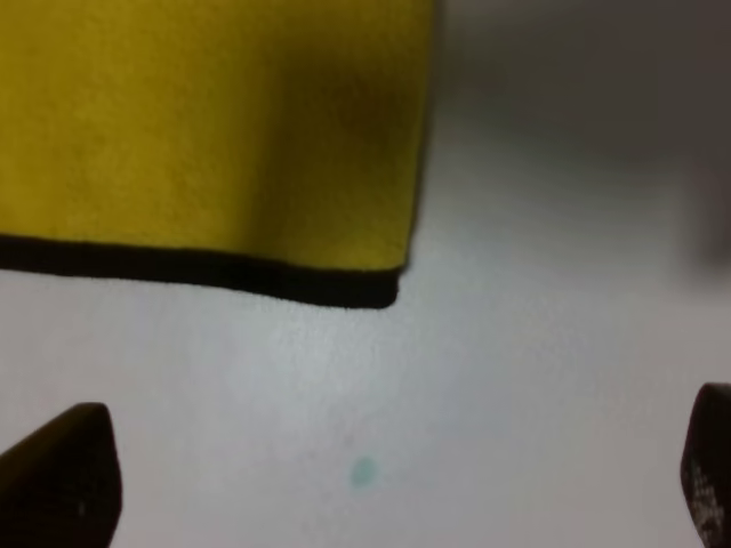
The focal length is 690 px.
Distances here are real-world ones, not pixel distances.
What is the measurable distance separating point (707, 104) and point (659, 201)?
0.072ft

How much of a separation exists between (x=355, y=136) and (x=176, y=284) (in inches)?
2.39

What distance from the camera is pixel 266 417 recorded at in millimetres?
183

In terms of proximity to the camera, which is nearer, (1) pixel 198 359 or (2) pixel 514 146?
(2) pixel 514 146

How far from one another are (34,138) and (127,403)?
0.236ft

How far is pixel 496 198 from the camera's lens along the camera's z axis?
0.158m

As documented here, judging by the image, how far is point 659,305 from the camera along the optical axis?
16.1 centimetres

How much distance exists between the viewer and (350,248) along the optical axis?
16.1 cm

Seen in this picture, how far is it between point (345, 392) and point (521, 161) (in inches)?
2.83

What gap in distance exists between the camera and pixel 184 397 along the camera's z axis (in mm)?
184

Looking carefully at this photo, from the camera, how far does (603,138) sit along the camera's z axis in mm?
151

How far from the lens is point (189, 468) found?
0.624ft

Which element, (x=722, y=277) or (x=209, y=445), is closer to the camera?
(x=722, y=277)

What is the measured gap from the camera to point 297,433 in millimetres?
183

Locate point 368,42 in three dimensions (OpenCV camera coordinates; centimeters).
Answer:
(0.1, -4.8, 14.7)

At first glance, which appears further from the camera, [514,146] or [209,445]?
[209,445]

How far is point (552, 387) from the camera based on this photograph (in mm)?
171

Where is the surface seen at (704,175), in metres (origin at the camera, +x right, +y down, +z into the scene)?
(0.073, -0.021, 0.151)

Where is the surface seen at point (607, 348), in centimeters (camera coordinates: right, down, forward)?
(5.8, 1.8, 16.6)

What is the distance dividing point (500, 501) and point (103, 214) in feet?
0.404
